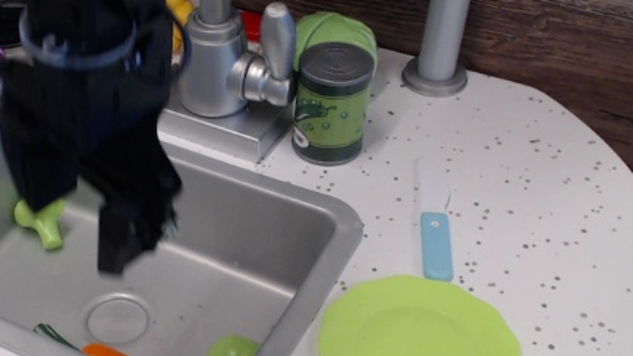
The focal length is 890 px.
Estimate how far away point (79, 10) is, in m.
0.290
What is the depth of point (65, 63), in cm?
30.0
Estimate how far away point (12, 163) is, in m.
0.381
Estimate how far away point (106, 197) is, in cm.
34.7
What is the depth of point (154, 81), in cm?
34.1
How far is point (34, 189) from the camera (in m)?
0.392
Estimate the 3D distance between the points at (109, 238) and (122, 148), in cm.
3.8
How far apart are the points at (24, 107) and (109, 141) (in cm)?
4.8
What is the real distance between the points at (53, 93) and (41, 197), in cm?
8.1
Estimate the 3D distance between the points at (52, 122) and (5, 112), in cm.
3.5
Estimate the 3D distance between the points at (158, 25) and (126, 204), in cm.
6.7
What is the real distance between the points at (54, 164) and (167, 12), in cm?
9.7
